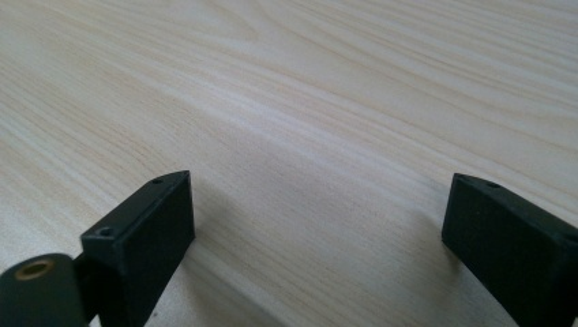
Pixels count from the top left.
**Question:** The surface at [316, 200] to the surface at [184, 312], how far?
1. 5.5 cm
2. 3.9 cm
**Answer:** 1. 5.5 cm

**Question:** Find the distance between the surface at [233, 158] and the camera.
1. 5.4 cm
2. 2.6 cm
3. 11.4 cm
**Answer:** 3. 11.4 cm

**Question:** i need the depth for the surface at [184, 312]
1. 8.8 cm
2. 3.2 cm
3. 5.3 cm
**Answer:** 1. 8.8 cm

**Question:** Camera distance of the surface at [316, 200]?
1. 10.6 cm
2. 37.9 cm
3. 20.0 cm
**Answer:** 1. 10.6 cm

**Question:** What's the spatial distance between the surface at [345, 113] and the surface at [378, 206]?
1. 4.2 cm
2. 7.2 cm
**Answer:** 1. 4.2 cm

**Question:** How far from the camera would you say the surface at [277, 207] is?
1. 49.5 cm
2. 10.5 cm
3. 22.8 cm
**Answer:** 2. 10.5 cm

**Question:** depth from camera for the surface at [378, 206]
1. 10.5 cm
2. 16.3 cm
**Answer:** 1. 10.5 cm

